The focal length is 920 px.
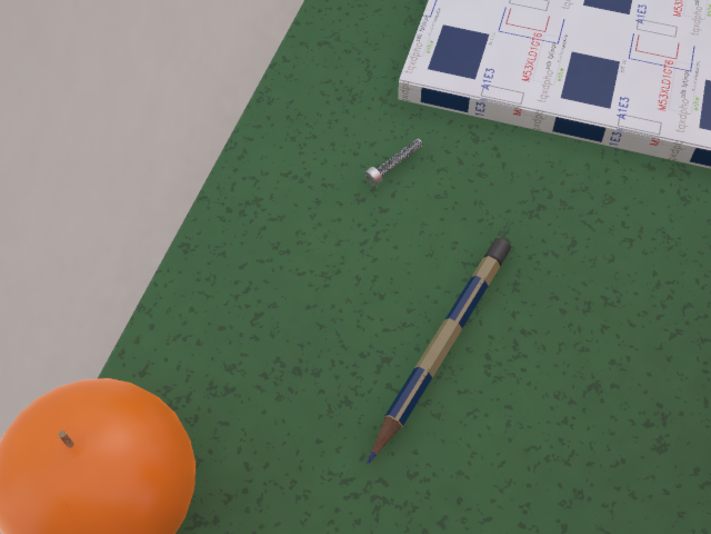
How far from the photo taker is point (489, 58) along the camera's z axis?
49.1 centimetres

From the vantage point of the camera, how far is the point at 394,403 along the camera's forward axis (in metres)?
0.396

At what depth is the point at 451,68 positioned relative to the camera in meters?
0.488

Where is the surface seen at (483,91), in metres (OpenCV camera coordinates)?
(0.067, -0.092, 0.479)

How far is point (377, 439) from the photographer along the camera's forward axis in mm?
388

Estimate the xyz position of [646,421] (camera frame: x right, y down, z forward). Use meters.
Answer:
(0.127, 0.067, 0.397)

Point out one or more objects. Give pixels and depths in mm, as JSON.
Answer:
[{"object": "bolt", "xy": [389, 165], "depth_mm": 464}, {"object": "pencil", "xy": [441, 344], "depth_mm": 409}]

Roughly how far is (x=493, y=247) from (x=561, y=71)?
11.6 cm

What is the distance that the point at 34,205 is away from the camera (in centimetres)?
83.0

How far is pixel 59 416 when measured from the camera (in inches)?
13.04

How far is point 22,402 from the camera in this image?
909 millimetres

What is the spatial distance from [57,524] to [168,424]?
0.168 ft

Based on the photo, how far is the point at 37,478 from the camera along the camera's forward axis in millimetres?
320

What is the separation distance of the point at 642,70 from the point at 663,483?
222mm
